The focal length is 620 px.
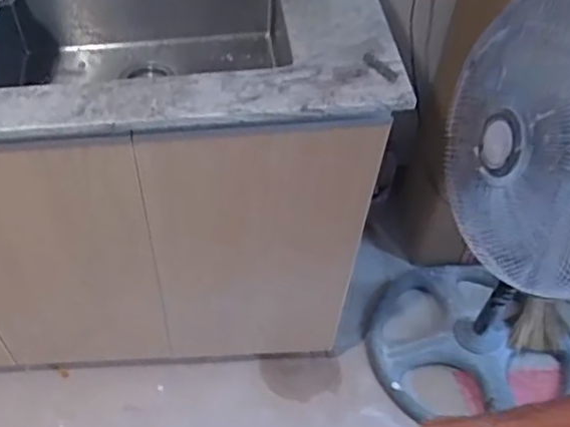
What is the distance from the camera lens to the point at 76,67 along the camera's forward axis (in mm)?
1285

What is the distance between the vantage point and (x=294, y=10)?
106.0 cm

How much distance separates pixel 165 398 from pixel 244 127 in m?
0.865

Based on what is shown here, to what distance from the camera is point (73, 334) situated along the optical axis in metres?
1.393

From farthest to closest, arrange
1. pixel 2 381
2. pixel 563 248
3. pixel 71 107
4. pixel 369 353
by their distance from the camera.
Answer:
pixel 369 353 > pixel 2 381 > pixel 563 248 > pixel 71 107

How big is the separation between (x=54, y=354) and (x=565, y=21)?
3.956 feet

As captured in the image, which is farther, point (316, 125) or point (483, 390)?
point (483, 390)

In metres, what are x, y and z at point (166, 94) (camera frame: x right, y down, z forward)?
(-0.176, -0.175, 0.906)

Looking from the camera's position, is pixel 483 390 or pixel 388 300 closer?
pixel 483 390

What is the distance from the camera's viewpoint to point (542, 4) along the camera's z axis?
1.063 m

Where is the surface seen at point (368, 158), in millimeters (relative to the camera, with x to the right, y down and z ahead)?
(155, -106, 1276)

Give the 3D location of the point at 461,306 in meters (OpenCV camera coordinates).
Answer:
(0.433, 0.238, 1.692)

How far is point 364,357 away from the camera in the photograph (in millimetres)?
1598

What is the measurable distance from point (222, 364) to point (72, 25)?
0.875m

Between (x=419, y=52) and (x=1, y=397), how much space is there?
1.367 m

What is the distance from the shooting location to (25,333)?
52.37 inches

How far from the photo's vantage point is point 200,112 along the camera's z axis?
876 millimetres

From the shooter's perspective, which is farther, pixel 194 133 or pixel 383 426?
pixel 383 426

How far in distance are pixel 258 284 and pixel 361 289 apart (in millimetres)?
480

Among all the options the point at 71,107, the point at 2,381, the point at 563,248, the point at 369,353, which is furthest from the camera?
the point at 369,353

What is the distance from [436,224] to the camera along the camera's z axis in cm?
174.4

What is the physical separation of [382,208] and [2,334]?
3.607 feet

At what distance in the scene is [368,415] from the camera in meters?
1.531
